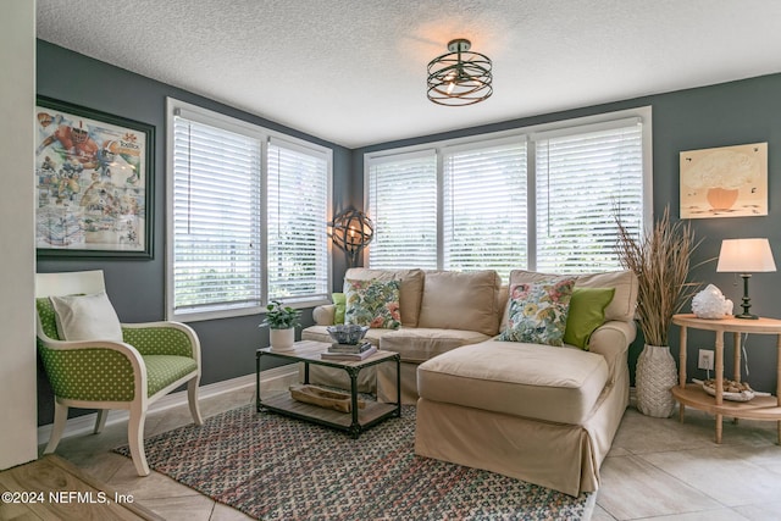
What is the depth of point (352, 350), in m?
2.84
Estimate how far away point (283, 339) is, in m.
3.01
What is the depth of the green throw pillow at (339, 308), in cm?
406.2
